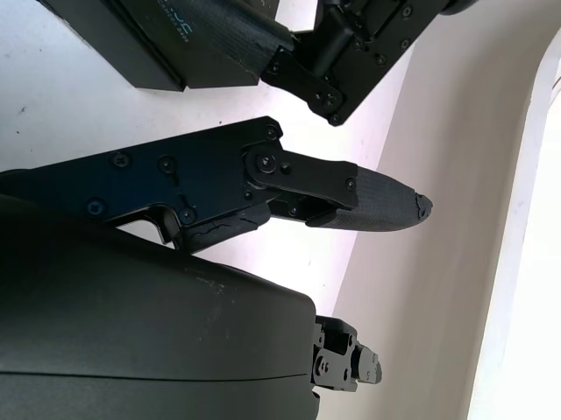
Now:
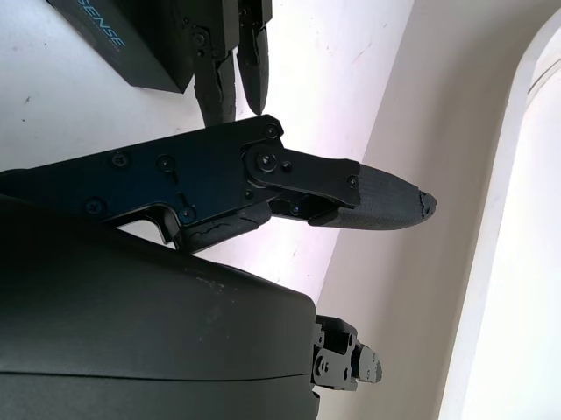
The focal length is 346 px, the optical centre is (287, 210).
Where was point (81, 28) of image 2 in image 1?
[78, 31]
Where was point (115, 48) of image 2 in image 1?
[114, 51]
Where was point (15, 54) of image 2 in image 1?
[8, 61]
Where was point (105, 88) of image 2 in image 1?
[107, 95]
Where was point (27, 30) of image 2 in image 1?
[21, 34]
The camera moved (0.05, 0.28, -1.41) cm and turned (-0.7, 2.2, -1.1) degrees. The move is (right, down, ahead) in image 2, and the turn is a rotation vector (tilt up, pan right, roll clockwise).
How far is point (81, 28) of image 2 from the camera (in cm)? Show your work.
Match in image 1: (78, 31)
Lens distortion: small
Corrected for the turn = (78, 31) rotated by (0.7, -2.2, 1.1) degrees = (62, 17)
Parallax in x = 62 - 81 = -19 px
Pixels from centre = 62 - 287 = -225 px
Depth = (focal length * move right - pixels from centre * move ahead) / parallax = (346 * 0.05 - (-225) * (-1.41)) / (-19) = (17.3 - 317.25) / (-19) = -299.95 / (-19) = 15.8 cm
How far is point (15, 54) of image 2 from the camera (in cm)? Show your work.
Match in image 1: (8, 61)
Lens distortion: small
Corrected for the turn = (8, 61) rotated by (0.7, -2.2, 1.1) degrees = (-13, 45)
Parallax in x = -13 - 15 = -28 px
Pixels from centre = -13 - 287 = -300 px
Depth = (focal length * move right - pixels from centre * move ahead) / parallax = (346 * 0.05 - (-300) * (-1.41)) / (-28) = (17.3 - 423) / (-28) = -405.7 / (-28) = 14.5 cm
